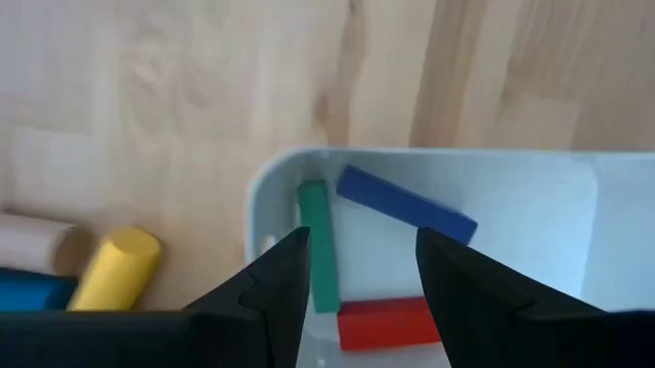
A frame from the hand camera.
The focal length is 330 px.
claw alignment to the green bar seen at <319, 245> (cm):
left 1.6, then down 4.3
gripper advance needed to reach the blue bar seen at <404, 205> (cm):
8.3
fingertip-to-red bar seen at <384, 322> distance (cm):
10.9
sideways move to the blue bar seen at <404, 205> (cm):
right 3.3
